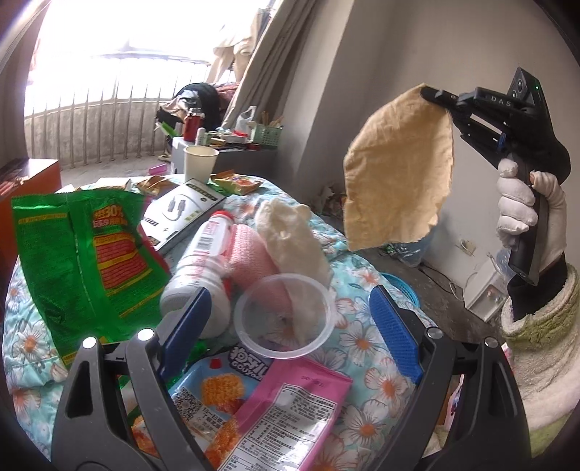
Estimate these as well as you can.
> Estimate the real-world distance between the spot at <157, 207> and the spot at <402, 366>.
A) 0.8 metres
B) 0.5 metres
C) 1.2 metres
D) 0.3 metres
D
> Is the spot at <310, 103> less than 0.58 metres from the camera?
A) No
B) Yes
A
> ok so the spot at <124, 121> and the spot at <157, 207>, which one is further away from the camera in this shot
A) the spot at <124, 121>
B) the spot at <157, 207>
A
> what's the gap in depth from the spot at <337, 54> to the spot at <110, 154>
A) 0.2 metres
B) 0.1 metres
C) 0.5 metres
C
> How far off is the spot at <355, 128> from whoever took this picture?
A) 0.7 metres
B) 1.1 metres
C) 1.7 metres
C
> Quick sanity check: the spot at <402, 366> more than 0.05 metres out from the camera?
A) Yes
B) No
A
